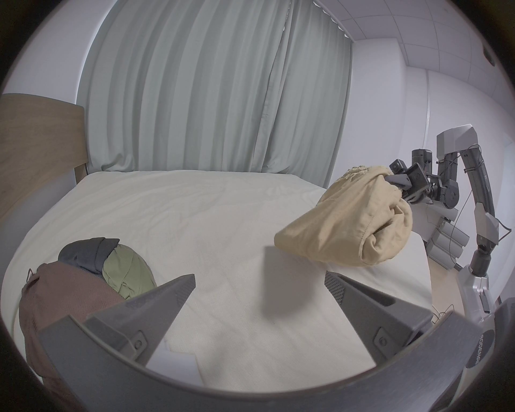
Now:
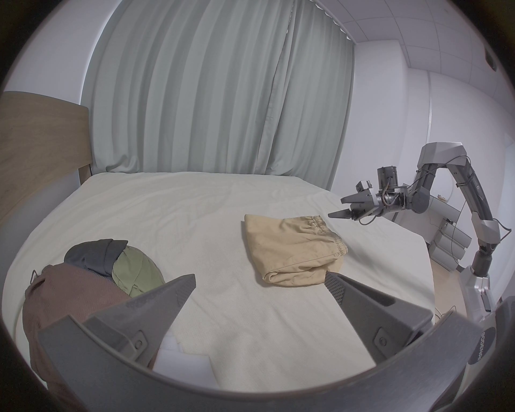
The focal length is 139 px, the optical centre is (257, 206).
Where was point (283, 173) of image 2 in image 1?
[280, 171]
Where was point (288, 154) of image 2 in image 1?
[284, 151]
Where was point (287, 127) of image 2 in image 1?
[283, 125]
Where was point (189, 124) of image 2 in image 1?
[184, 122]
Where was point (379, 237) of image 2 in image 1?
hidden
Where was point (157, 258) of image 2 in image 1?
[147, 256]
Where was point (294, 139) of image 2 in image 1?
[290, 137]
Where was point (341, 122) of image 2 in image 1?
[338, 120]
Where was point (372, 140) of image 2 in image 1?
[369, 138]
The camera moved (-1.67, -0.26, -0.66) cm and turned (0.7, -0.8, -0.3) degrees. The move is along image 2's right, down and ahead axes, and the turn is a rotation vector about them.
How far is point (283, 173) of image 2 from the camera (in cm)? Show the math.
Match in image 1: (280, 171)
Lens distortion: small
Corrected for the turn = (280, 171) rotated by (-0.7, 0.8, 0.3) degrees = (282, 173)
Parallax in x = 282 - 283 = -1 px, too small to triangulate
Depth ≈ 151.5 cm
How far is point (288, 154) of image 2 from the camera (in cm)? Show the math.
Match in image 1: (284, 151)
Lens distortion: small
Corrected for the turn = (284, 151) rotated by (-0.7, 0.8, 0.3) degrees = (286, 153)
Parallax in x = 286 - 288 = -2 px, too small to triangulate
Depth ≈ 143.6 cm
